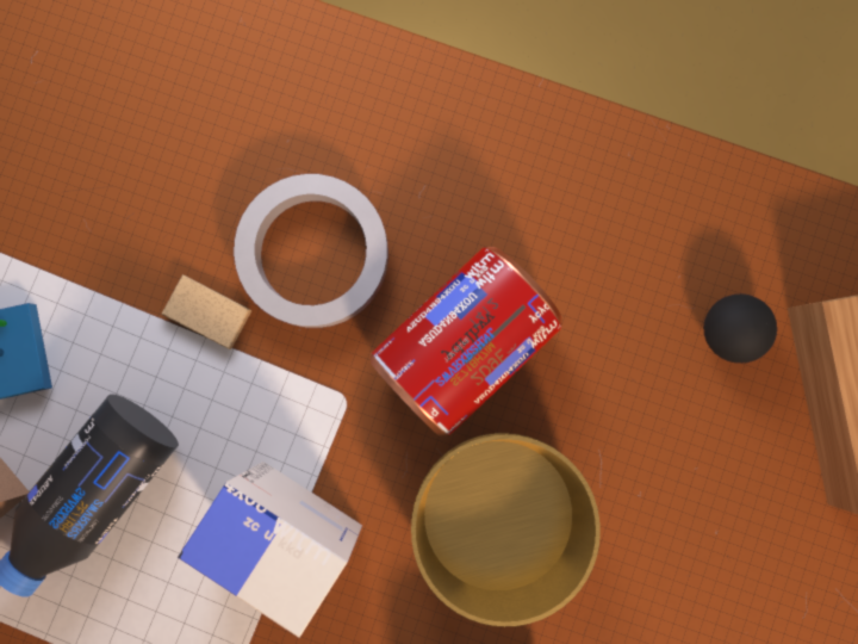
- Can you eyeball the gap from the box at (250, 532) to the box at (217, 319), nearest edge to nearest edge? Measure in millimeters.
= 80
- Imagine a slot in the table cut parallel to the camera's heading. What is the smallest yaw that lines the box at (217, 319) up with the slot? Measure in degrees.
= 67
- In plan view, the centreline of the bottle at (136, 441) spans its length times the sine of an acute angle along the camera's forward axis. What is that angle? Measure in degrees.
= 51
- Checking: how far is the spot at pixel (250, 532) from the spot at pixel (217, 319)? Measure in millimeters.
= 170
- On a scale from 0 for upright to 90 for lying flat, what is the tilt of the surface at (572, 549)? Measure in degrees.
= 10
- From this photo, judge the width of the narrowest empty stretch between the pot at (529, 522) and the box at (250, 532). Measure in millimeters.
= 35
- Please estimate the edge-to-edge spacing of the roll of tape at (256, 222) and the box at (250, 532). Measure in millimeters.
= 96
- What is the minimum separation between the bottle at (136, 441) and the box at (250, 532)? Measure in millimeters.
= 50
